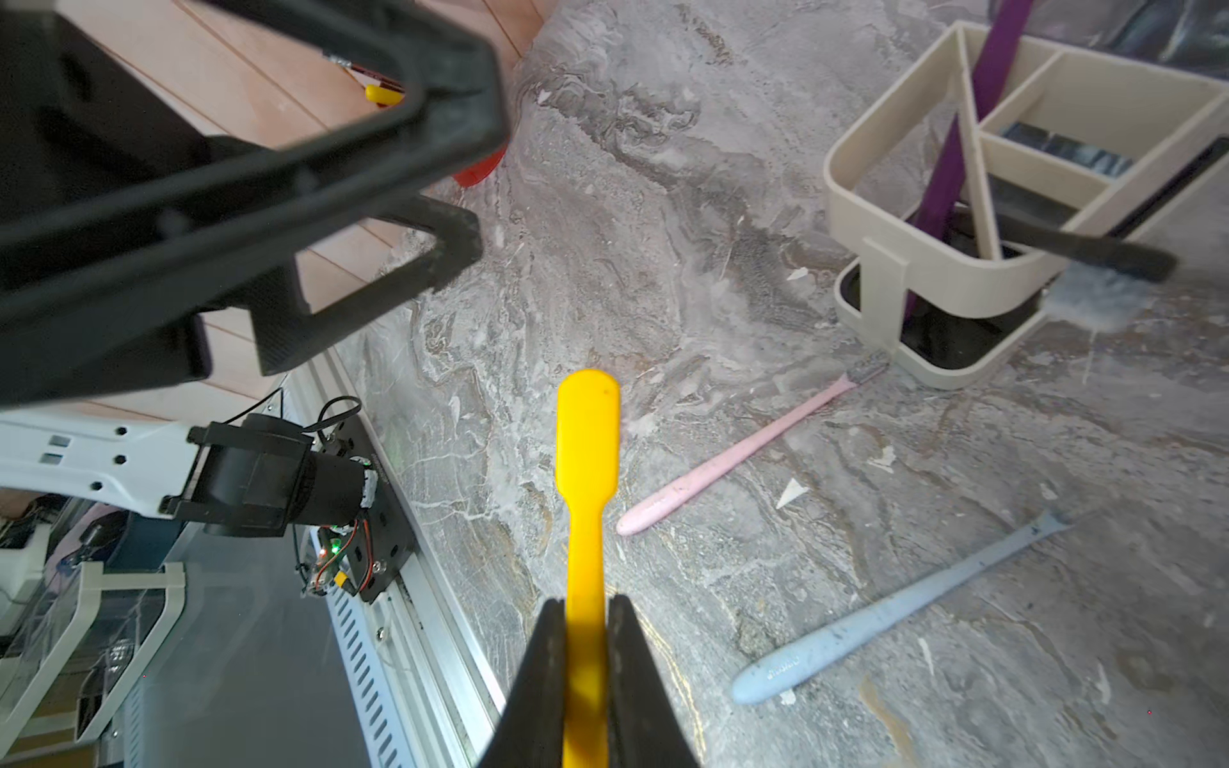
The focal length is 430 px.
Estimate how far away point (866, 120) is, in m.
0.173
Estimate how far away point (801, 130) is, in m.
0.321
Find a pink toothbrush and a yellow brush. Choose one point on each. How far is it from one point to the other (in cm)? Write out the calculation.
Pink toothbrush: at (672, 497), depth ≈ 27.7 cm
Yellow brush: at (586, 436), depth ≈ 9.3 cm
Gap across the image ≈ 8.1 cm
Depth gap = 27.7 - 9.3 = 18.4 cm
Straight-line distance = sqrt(gap across the image^2 + depth gap^2) = sqrt(8.1^2 + 18.4^2) = 20.1 cm
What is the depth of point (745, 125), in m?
0.349
